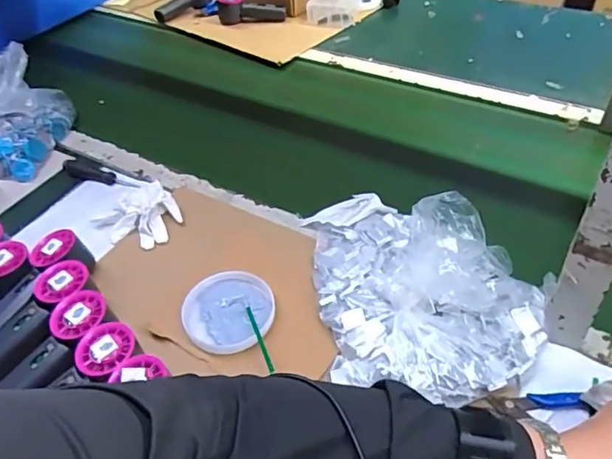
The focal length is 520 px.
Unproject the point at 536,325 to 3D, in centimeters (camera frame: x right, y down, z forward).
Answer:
(23.5, 9.7, 52.8)

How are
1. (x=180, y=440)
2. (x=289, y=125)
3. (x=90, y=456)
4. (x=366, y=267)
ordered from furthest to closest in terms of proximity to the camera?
(x=289, y=125)
(x=366, y=267)
(x=180, y=440)
(x=90, y=456)

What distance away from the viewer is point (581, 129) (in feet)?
2.681

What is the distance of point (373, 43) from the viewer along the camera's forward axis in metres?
1.143

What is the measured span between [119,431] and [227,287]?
35.3 centimetres

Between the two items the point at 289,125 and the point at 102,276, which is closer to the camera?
the point at 102,276

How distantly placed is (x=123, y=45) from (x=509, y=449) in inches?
45.16

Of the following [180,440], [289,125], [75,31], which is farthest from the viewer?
[75,31]

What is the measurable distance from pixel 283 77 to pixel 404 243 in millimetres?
533

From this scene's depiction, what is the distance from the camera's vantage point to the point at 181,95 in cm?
100.5

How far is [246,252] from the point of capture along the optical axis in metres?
0.670

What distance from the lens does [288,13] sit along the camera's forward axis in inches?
46.76

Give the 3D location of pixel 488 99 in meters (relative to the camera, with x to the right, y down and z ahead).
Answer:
(0.322, -0.231, 0.907)

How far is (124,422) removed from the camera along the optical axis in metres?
0.266

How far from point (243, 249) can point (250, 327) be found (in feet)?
0.407

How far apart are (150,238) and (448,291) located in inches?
15.48

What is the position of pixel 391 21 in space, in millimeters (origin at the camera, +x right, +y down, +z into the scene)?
(196, -479, 1175)

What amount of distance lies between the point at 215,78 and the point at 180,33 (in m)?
0.264

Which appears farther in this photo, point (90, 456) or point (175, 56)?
point (175, 56)

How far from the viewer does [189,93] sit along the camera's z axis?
1006 mm

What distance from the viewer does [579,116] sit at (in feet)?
2.759

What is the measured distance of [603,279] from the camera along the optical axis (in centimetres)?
45.9

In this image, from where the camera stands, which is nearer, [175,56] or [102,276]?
[102,276]
